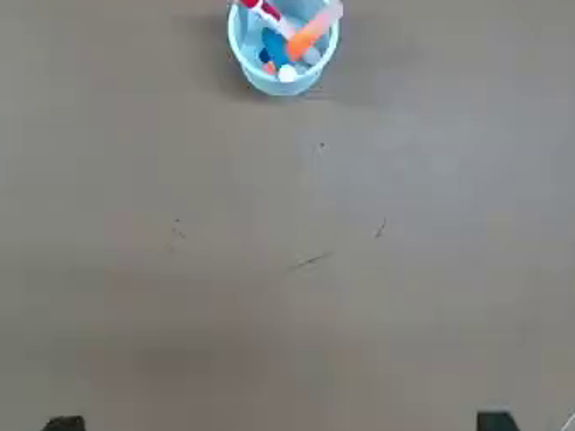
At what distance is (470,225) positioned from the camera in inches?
24.89

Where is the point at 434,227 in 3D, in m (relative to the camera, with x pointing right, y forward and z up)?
(0.142, 0.633, -0.011)

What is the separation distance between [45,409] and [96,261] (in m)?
0.15

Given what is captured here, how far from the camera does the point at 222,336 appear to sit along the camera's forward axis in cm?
63.9

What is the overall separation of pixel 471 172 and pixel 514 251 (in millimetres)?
87

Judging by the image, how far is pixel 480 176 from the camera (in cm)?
63.1

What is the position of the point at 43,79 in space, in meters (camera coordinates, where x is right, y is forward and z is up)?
(-0.233, 0.639, 0.131)

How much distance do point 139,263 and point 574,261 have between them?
42.0 cm

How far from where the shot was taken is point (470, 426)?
0.64m

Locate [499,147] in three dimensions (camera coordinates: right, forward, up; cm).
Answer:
(20.6, 63.0, 6.6)

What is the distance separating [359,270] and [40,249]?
0.997ft

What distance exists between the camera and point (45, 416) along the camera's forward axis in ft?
2.11

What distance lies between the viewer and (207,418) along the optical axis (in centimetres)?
64.1

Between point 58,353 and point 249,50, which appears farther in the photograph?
point 58,353

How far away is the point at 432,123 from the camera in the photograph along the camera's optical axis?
0.63m

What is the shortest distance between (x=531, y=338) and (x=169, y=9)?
473mm

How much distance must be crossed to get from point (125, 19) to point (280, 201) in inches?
9.08

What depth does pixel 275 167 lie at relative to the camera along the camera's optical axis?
0.64 meters

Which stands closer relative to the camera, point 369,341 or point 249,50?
point 249,50

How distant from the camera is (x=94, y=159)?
639mm
